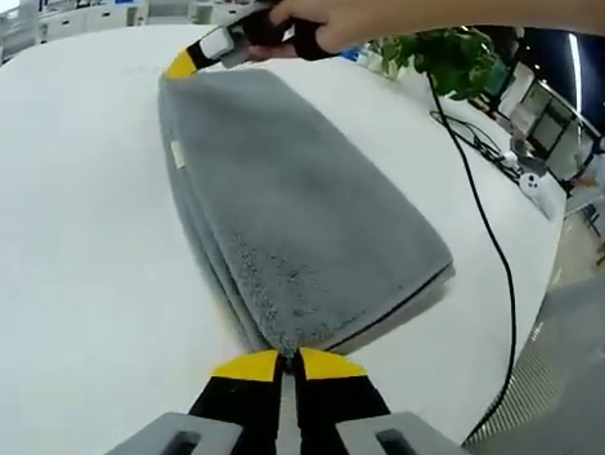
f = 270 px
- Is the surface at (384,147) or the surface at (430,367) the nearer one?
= surface at (430,367)
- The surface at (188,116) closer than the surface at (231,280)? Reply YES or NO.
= NO
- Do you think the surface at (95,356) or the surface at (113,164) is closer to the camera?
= surface at (95,356)
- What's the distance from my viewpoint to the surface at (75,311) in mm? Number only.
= 105
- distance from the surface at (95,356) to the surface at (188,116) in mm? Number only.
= 218
